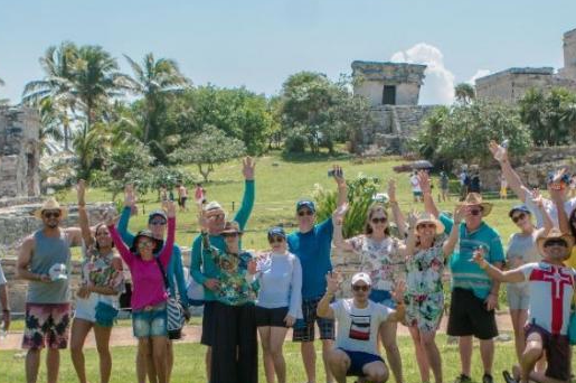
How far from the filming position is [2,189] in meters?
37.3

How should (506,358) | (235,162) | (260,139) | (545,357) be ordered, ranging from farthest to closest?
(260,139) > (235,162) > (506,358) > (545,357)

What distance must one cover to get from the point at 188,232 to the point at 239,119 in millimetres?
35644

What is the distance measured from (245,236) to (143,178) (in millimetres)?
13754

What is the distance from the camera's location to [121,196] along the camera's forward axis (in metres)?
39.6

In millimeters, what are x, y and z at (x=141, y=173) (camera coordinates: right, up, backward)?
(-5052, 626, -41520)

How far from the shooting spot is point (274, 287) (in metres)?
9.87

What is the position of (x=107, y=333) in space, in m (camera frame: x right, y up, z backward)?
(-1.54, -1.21, -10.23)

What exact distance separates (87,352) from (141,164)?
32.6m

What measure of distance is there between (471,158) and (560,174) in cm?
3342

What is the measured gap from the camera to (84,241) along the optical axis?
10.2m

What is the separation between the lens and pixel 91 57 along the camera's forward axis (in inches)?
2435

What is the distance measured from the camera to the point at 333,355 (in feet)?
31.0

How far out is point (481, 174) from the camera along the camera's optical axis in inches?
1617

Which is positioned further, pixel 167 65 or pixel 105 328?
pixel 167 65

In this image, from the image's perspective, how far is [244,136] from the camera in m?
63.8

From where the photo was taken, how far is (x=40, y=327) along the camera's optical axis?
10126mm

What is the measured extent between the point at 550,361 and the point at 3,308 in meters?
5.08

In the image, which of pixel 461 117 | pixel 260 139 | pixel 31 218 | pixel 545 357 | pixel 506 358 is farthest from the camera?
pixel 260 139

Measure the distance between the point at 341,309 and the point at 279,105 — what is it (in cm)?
5635

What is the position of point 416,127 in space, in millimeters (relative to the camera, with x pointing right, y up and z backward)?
(6841, 3417, -63321)

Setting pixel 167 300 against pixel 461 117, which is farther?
pixel 461 117

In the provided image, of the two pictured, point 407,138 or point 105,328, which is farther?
point 407,138
